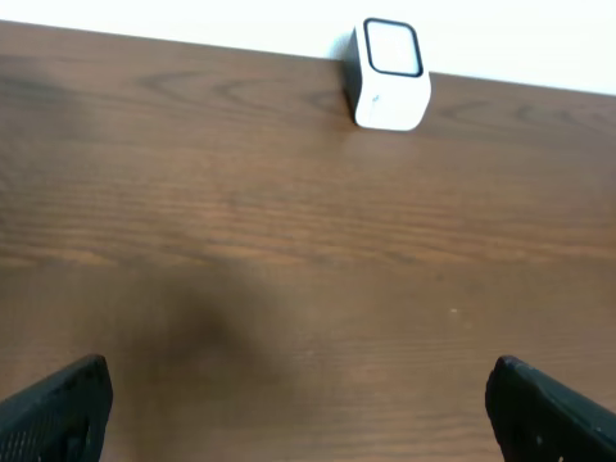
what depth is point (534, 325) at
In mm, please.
393
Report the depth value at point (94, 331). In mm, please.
297
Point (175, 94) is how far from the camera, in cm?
47.6
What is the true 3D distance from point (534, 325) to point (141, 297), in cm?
35.0
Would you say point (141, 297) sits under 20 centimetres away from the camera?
no
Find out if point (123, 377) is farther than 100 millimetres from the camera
yes
